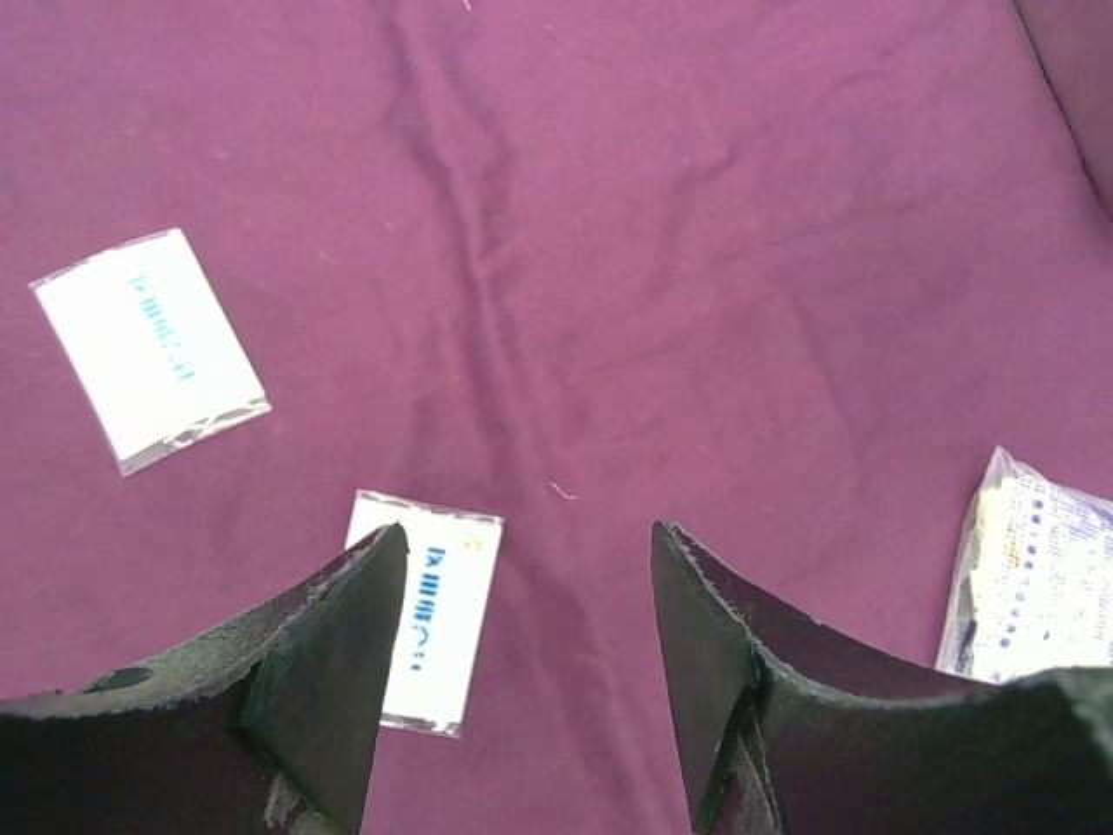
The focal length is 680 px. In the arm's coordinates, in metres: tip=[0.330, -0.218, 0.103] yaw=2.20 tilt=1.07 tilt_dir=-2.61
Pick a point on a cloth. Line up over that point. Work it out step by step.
Cloth: at (736, 270)
Spot straight below the gripper: (497, 549)
Offset right in the image ~ 0.095 m
Offset up in the image ~ 0.112 m
Image right, in the arm's axes = (cos(yaw), sin(yaw)) = (cos(2.20), sin(2.20)) = (-0.589, 0.808)
Image up, in the arm's axes = (-sin(yaw), cos(yaw)) = (-0.808, -0.589)
Move = offset right * image right + offset up * image up = 0.095 * (-0.589, 0.808) + 0.112 * (-0.808, -0.589) = (-0.146, 0.011) m
New position = tip + move = (0.330, -0.218) + (-0.146, 0.011) = (0.184, -0.207) m
Length of the move = sqrt((-0.146)**2 + 0.011**2) = 0.146 m
Lined up already (within 0.02 m)? 0.146 >= 0.02, so no
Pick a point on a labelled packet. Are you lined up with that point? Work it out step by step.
Labelled packet: at (167, 378)
Spot straight below the gripper: (497, 549)
Offset right in the image ~ -0.109 m
Offset up in the image ~ 0.054 m
Image right, in the arm's axes = (cos(yaw), sin(yaw)) = (cos(2.20), sin(2.20)) = (-0.589, 0.808)
Image up, in the arm's axes = (-sin(yaw), cos(yaw)) = (-0.808, -0.589)
Move = offset right * image right + offset up * image up = -0.109 * (-0.589, 0.808) + 0.054 * (-0.808, -0.589) = (0.021, -0.120) m
New position = tip + move = (0.330, -0.218) + (0.021, -0.120) = (0.351, -0.338) m
Length of the move = sqrt(0.021**2 + (-0.120)**2) = 0.122 m
Lined up (within 0.02 m)? 0.122 >= 0.02, so no
